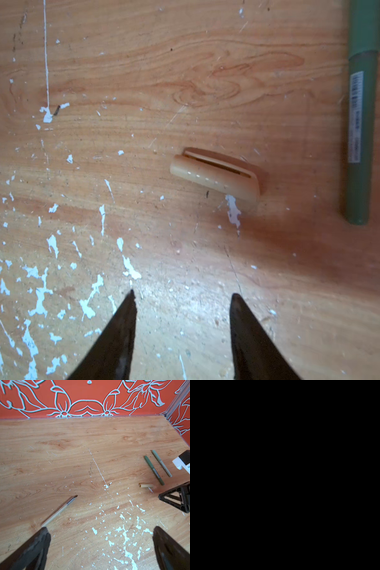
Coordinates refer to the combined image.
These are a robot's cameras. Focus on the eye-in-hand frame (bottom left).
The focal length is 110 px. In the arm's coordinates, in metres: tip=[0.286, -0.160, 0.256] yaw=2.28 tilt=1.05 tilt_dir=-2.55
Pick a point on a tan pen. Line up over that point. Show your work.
Tan pen: at (58, 510)
Going straight down, the gripper lands at: (82, 540)
Offset right in the image ≈ -0.073 m
Offset up in the image ≈ 0.067 m
Image right, in the arm's axes = (cos(yaw), sin(yaw)) = (cos(2.28), sin(2.28)) = (-0.651, 0.759)
Image up, in the arm's axes = (-sin(yaw), cos(yaw)) = (-0.759, -0.651)
Move = offset right · image right + offset up · image up = -0.073 · (-0.651, 0.759) + 0.067 · (-0.759, -0.651) = (-0.003, -0.099) m
New position = tip + move = (0.286, -0.160) + (-0.003, -0.099) = (0.283, -0.259) m
Length of the move = √((-0.003)² + (-0.099)²) = 0.099 m
Lined up to begin with (within 0.02 m)? 0.099 ≥ 0.02, so no
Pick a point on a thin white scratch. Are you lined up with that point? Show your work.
Thin white scratch: at (96, 465)
Going straight down, the gripper lands at: (82, 540)
Offset right in the image ≈ 0.036 m
Offset up in the image ≈ 0.238 m
Image right, in the arm's axes = (cos(yaw), sin(yaw)) = (cos(2.28), sin(2.28)) = (-0.651, 0.759)
Image up, in the arm's axes = (-sin(yaw), cos(yaw)) = (-0.759, -0.651)
Move = offset right · image right + offset up · image up = 0.036 · (-0.651, 0.759) + 0.238 · (-0.759, -0.651) = (-0.204, -0.128) m
New position = tip + move = (0.286, -0.160) + (-0.204, -0.128) = (0.082, -0.288) m
Length of the move = √((-0.204)² + (-0.128)²) = 0.241 m
Lined up (within 0.02 m)? 0.241 ≥ 0.02, so no
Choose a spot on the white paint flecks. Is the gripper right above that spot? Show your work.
White paint flecks: at (123, 528)
Going straight down, the gripper lands at: (82, 540)
Offset right in the image ≈ 0.123 m
Offset up in the image ≈ 0.030 m
Image right, in the arm's axes = (cos(yaw), sin(yaw)) = (cos(2.28), sin(2.28)) = (-0.651, 0.759)
Image up, in the arm's axes = (-sin(yaw), cos(yaw)) = (-0.759, -0.651)
Move = offset right · image right + offset up · image up = 0.123 · (-0.651, 0.759) + 0.030 · (-0.759, -0.651) = (-0.103, 0.074) m
New position = tip + move = (0.286, -0.160) + (-0.103, 0.074) = (0.183, -0.086) m
Length of the move = √((-0.103)² + 0.074²) = 0.127 m
Lined up (within 0.02 m)? 0.127 ≥ 0.02, so no
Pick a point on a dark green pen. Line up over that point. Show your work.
Dark green pen: at (154, 470)
Going straight down, the gripper lands at: (82, 540)
Offset right in the image ≈ 0.286 m
Offset up in the image ≈ 0.245 m
Image right, in the arm's axes = (cos(yaw), sin(yaw)) = (cos(2.28), sin(2.28)) = (-0.651, 0.759)
Image up, in the arm's axes = (-sin(yaw), cos(yaw)) = (-0.759, -0.651)
Move = offset right · image right + offset up · image up = 0.286 · (-0.651, 0.759) + 0.245 · (-0.759, -0.651) = (-0.372, 0.058) m
New position = tip + move = (0.286, -0.160) + (-0.372, 0.058) = (-0.086, -0.102) m
Length of the move = √((-0.372)² + 0.058²) = 0.376 m
Lined up to begin with (within 0.02 m)? 0.376 ≥ 0.02, so no
